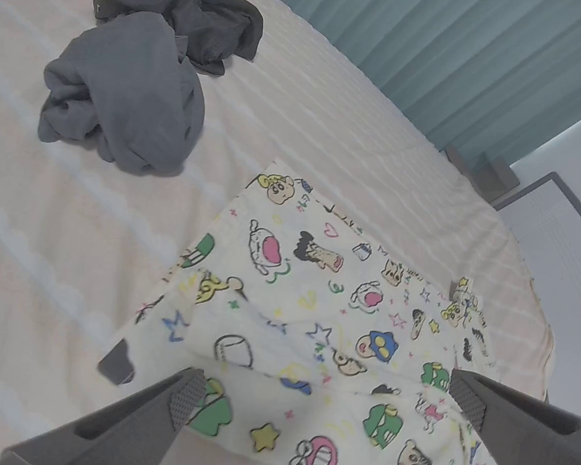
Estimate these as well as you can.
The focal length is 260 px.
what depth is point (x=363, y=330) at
263 millimeters
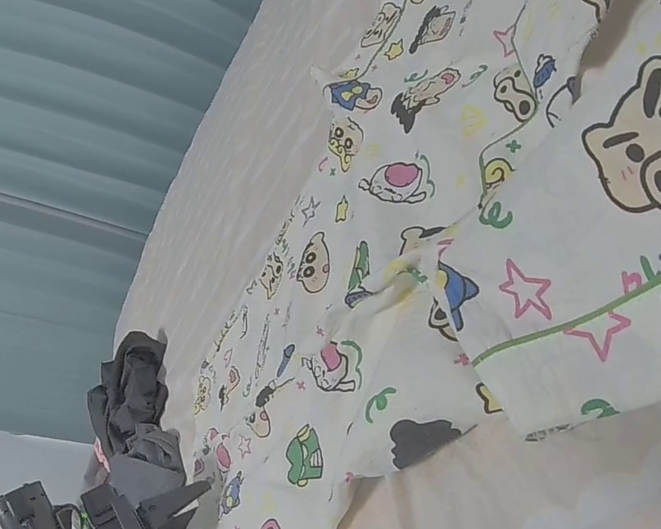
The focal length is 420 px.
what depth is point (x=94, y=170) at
1563 millimeters
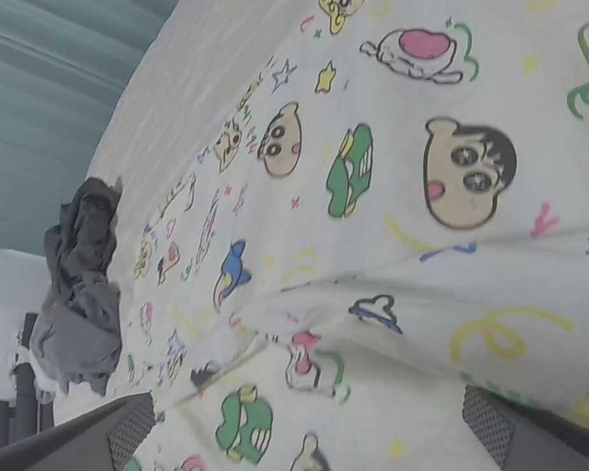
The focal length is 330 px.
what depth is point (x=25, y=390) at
1656 millimeters
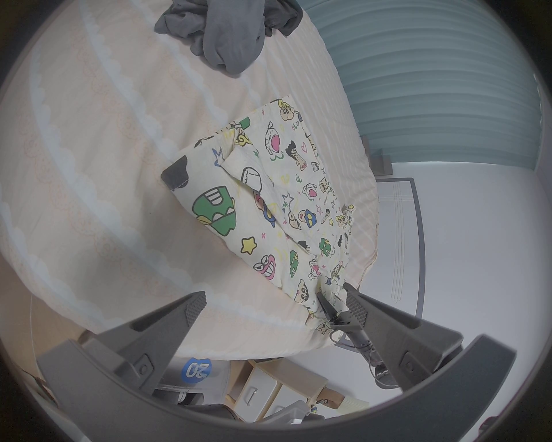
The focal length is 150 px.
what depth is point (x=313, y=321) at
351 millimeters
